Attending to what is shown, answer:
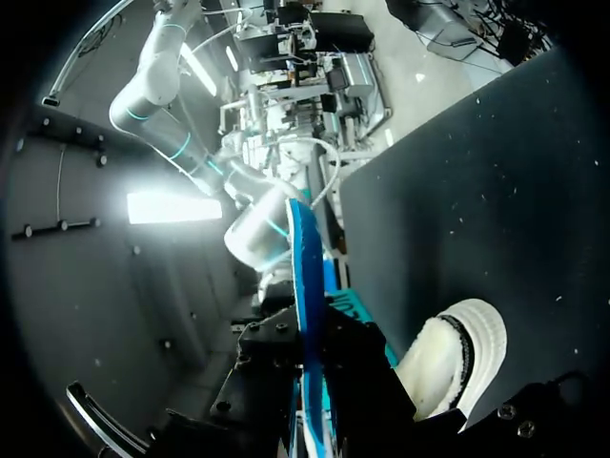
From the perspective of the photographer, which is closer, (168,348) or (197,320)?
(168,348)

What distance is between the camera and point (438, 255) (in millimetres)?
182

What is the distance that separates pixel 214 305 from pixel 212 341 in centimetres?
99.3

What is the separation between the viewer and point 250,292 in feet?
22.377

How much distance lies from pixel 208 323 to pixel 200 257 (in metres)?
1.615

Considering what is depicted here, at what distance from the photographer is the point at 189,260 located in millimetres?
3754

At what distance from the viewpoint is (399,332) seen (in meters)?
0.303

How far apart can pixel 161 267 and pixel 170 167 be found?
1913 mm

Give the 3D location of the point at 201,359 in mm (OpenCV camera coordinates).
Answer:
(-2041, 2229, 2738)

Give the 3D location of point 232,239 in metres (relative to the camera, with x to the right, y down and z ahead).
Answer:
(-0.161, 0.007, 0.374)

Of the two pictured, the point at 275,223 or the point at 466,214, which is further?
the point at 275,223

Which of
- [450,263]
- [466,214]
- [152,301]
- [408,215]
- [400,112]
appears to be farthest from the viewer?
[152,301]

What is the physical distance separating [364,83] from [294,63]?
847 mm

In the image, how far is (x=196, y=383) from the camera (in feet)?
7.466

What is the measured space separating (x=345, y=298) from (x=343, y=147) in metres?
2.731

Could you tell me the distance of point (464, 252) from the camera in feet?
0.460

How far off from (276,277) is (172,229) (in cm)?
399.1

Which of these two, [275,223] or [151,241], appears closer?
[275,223]

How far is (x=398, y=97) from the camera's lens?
3.880 ft

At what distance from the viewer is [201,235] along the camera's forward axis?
14.578 feet

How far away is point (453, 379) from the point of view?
0.088 m

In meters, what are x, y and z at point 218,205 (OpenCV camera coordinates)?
(-1.893, -0.615, 3.663)

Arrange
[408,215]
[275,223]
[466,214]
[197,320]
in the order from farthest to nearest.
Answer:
[197,320] → [275,223] → [408,215] → [466,214]
